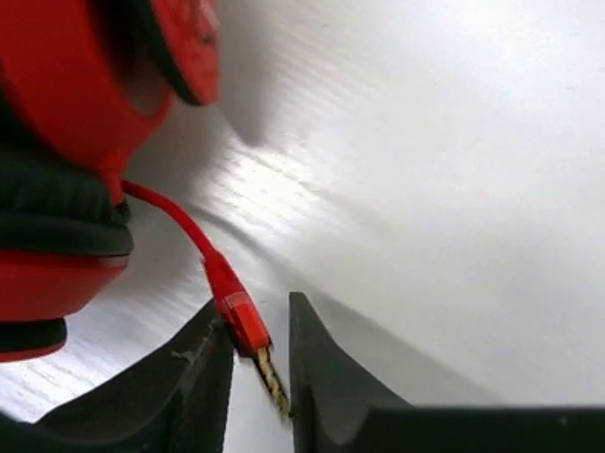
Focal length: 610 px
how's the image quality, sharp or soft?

soft and a bit blurry

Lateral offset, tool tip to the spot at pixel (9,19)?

4.0cm to the left

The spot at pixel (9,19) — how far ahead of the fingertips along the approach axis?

0.9cm

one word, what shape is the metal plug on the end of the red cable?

cylindrical

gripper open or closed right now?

It's partly open, with a gap between the fingers.

